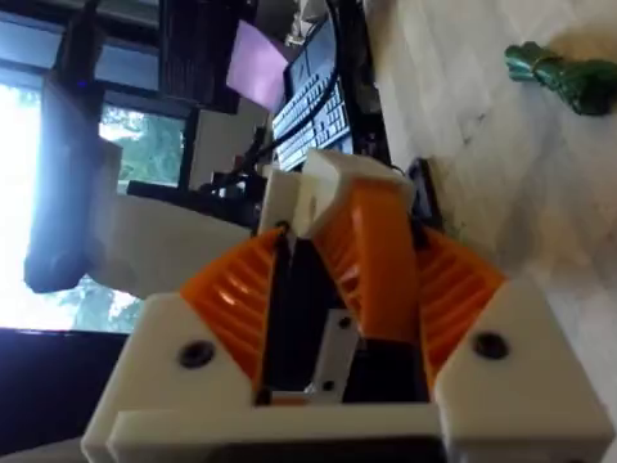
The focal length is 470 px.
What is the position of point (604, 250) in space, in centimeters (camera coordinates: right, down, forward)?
(17.2, 1.1, 26.6)

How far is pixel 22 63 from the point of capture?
2.257m

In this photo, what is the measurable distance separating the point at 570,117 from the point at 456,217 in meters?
0.135

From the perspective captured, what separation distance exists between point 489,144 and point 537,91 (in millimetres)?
60

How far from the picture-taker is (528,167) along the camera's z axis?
338mm

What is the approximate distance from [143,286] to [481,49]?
1.175 feet

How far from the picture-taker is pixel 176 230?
0.870ft

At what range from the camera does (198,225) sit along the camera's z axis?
267 mm

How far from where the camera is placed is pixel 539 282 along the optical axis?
12.23 inches

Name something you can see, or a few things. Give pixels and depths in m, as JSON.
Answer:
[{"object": "vegetable", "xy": [566, 75], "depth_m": 0.274}]

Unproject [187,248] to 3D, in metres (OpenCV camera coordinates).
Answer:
(-0.067, 0.010, 0.265)

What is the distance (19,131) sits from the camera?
2.430 meters

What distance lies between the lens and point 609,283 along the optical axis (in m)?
0.259

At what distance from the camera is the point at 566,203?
0.299 metres

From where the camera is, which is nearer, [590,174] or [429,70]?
[590,174]

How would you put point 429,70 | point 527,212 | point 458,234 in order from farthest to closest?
point 429,70 > point 458,234 > point 527,212

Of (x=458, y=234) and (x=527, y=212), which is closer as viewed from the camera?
(x=527, y=212)

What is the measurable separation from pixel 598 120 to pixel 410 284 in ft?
0.683
